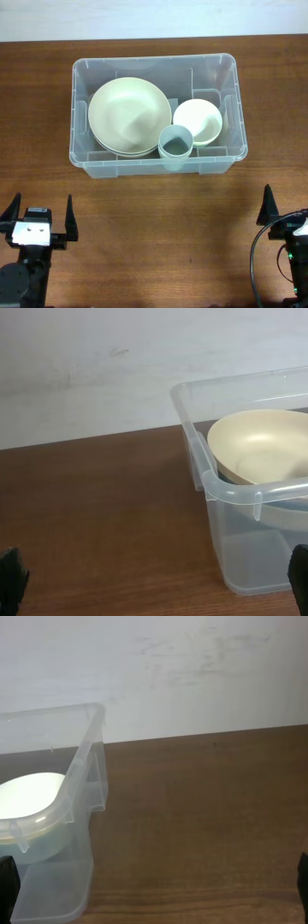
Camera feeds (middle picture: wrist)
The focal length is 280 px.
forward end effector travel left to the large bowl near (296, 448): 11.8 inches
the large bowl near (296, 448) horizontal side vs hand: right
